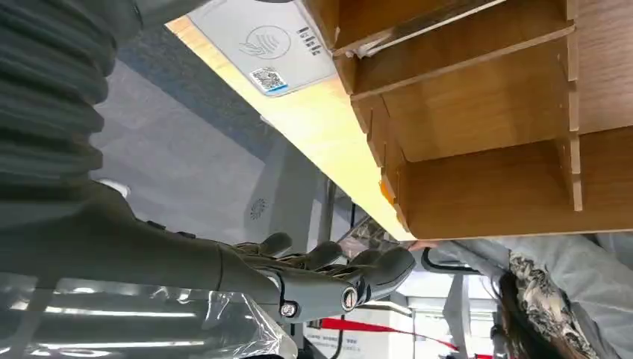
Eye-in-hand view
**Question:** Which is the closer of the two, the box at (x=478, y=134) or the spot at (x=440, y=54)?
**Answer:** the spot at (x=440, y=54)

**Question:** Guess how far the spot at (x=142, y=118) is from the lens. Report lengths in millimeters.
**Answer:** about 1684 mm

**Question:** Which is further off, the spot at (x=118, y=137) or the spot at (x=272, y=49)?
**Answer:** the spot at (x=118, y=137)

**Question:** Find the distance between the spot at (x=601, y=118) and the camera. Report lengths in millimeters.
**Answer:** about 186 mm

